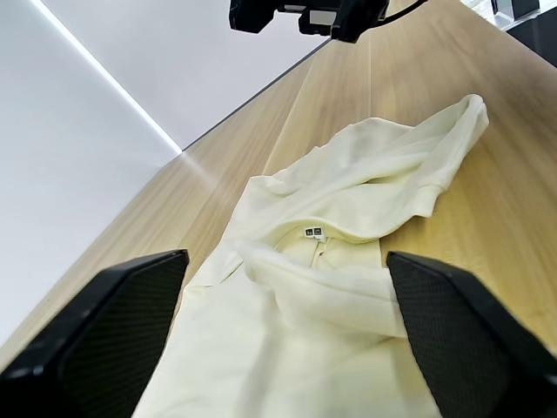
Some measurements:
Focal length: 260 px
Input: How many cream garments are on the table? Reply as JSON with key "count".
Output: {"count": 1}
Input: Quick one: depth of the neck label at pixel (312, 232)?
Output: approximately 20.1 centimetres
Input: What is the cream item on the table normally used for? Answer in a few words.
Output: Wearing as clothing
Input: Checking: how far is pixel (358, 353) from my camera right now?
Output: approximately 13.2 centimetres
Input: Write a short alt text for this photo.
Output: A cream garment lies loosely spread on a wooden surface between dark gripper fingers.
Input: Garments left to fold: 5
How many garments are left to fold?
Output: There are 5 garments left to fold.
